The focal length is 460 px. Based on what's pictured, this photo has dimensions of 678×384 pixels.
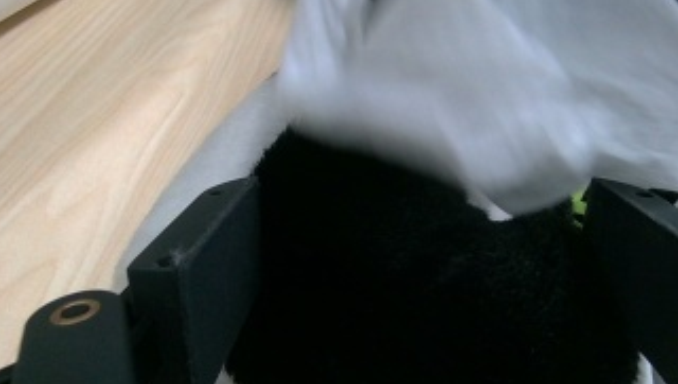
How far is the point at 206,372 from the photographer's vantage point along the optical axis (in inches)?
2.85

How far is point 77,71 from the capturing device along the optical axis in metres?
0.275

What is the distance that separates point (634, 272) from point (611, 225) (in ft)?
0.034

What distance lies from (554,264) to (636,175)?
2.6cm

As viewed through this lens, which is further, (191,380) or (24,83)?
(24,83)

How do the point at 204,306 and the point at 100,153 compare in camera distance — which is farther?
the point at 100,153

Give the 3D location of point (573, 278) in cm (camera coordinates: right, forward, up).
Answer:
(4.6, 8.7, -1.7)

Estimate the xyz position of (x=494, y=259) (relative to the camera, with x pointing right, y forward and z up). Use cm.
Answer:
(3.1, 8.8, -1.3)

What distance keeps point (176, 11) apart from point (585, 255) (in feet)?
0.999

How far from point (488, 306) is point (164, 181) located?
0.656ft

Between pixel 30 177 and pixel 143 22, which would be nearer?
pixel 30 177

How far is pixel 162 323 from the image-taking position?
68mm

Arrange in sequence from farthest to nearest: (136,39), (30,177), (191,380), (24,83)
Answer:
1. (136,39)
2. (24,83)
3. (30,177)
4. (191,380)

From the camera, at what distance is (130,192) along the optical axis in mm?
240

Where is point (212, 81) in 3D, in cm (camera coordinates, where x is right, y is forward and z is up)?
(-7.6, 28.5, 6.7)

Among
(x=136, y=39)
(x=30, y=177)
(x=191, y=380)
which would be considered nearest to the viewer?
(x=191, y=380)

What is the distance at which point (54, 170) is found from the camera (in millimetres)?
241

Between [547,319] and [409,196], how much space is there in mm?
36

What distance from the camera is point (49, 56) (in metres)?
0.279

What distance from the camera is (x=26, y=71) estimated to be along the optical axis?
0.271 meters

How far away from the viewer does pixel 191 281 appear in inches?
2.70

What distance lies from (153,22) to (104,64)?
0.046 metres

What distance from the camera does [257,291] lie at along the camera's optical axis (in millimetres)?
97
